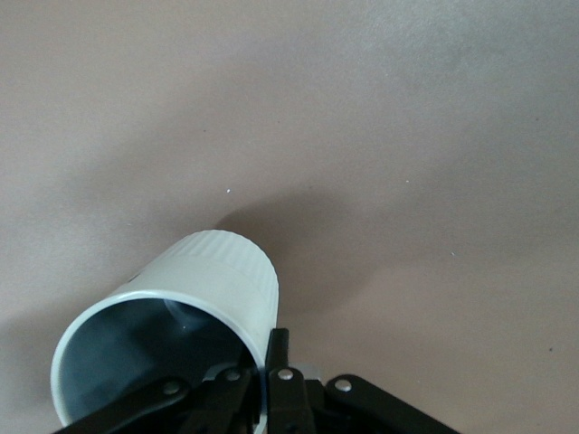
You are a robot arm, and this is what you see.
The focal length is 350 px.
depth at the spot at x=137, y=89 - 22.2 centimetres
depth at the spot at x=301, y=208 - 23.6 centimetres
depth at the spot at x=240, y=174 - 23.3 centimetres
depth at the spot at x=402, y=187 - 22.7 centimetres
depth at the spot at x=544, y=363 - 25.1 centimetres
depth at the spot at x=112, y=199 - 24.1 centimetres
